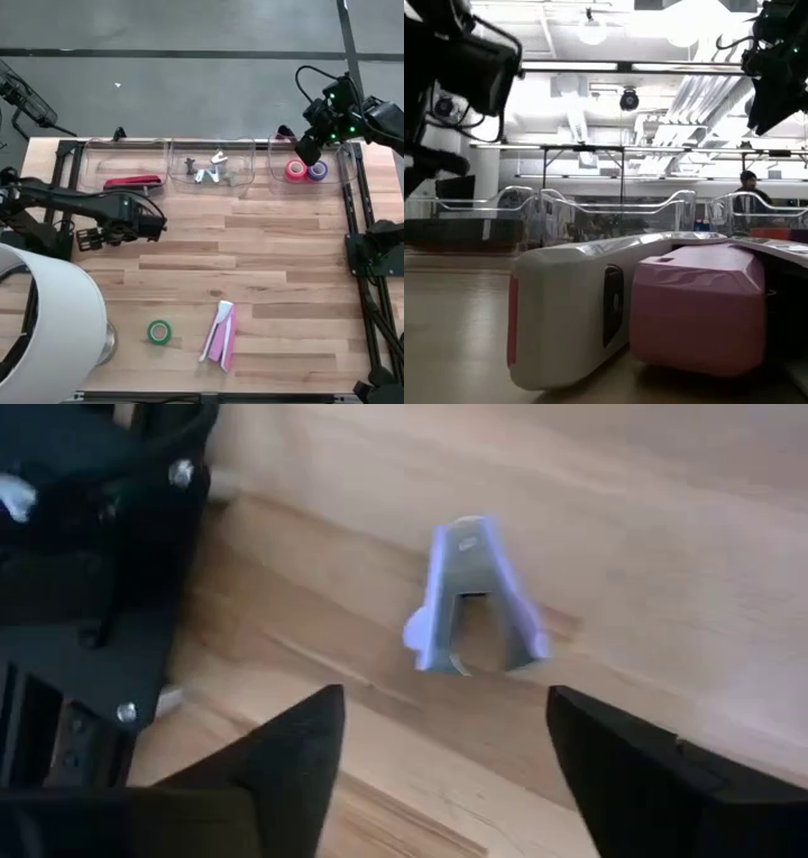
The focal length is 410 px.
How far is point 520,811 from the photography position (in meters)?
0.163

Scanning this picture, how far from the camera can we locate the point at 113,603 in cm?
17.1

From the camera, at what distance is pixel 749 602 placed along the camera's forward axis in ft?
0.431

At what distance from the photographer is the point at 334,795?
7.33 inches

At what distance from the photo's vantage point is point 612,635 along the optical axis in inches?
5.68

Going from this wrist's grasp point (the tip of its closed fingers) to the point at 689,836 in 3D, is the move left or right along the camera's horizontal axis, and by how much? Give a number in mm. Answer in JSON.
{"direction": "right", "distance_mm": 30}

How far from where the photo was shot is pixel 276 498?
174 millimetres

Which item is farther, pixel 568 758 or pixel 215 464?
pixel 215 464

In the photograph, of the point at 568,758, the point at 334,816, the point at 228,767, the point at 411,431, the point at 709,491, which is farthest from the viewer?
the point at 334,816

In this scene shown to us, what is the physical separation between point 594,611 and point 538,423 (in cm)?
6.9

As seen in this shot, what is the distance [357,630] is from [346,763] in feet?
0.200

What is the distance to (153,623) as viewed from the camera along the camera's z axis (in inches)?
6.80

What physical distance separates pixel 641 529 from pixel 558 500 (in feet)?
0.096

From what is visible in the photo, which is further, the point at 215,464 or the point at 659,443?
the point at 215,464

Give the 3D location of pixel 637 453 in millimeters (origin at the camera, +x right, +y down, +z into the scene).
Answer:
(77, -60, 134)

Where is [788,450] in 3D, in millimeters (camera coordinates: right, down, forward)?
(116, -56, 123)

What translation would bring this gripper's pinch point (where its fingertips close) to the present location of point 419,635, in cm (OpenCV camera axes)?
(-0.6, -1.9, 3.0)

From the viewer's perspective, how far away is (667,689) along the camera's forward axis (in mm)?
142

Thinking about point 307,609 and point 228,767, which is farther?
point 307,609

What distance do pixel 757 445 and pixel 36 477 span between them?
263 mm

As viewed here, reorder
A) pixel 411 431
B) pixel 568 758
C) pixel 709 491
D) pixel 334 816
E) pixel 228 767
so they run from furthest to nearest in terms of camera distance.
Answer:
pixel 334 816, pixel 411 431, pixel 709 491, pixel 568 758, pixel 228 767

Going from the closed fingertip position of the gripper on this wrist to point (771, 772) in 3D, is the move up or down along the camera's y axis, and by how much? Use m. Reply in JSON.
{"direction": "down", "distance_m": 0.028}

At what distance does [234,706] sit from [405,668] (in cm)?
8.9

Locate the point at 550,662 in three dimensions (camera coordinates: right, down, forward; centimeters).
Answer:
(5.3, 1.0, 15.2)

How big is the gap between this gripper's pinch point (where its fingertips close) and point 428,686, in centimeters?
5.7

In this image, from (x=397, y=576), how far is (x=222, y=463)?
0.094 metres

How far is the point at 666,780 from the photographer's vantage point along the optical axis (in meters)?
0.062
